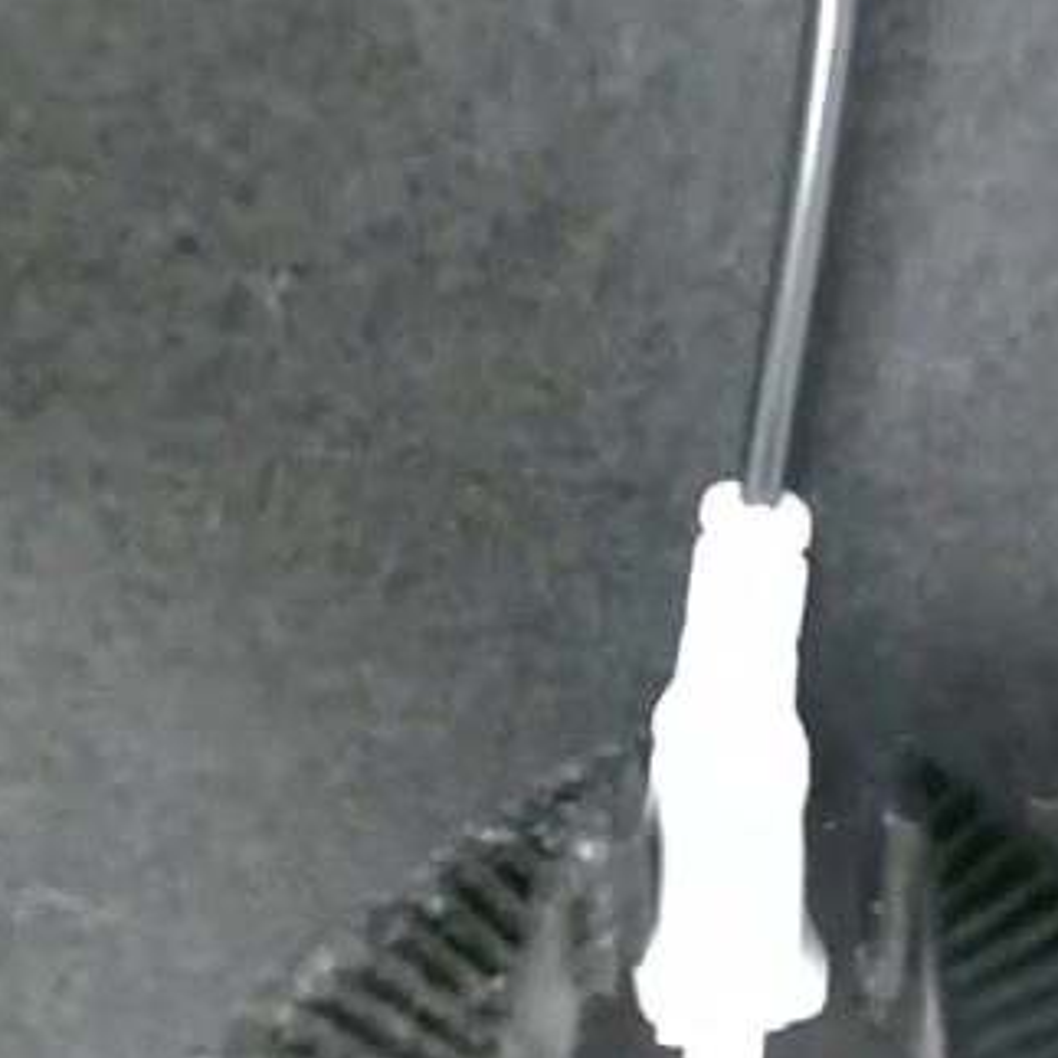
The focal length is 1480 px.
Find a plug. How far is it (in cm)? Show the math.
Pixel: (732, 699)
Opposite edges: (650, 813), (804, 813)
Size in pixels = 804 - 650 = 154 px
Actual size ≈ 1.2 cm
Distance from the camera = focal length × actual size / size in pixels = 1480 × 1.2 / 154 = 11.5 cm
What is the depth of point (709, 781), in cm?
11.6
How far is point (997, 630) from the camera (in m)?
0.122
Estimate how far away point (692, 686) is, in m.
0.117
